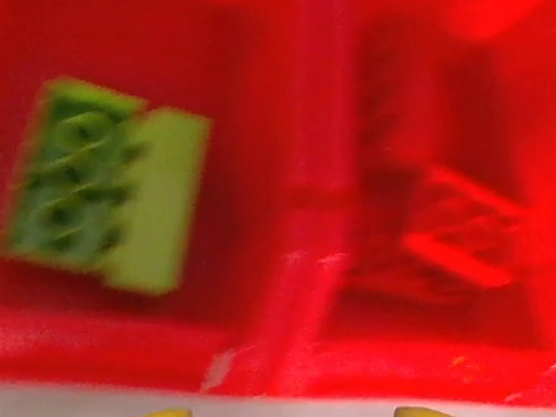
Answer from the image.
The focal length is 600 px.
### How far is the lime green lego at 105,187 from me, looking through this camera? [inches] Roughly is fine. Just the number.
8

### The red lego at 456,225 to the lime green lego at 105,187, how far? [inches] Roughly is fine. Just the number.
5

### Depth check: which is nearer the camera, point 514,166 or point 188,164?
point 188,164

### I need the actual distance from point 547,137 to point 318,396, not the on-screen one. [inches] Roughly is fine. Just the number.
5

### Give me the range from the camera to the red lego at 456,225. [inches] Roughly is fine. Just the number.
9

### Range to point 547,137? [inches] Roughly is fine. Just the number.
10

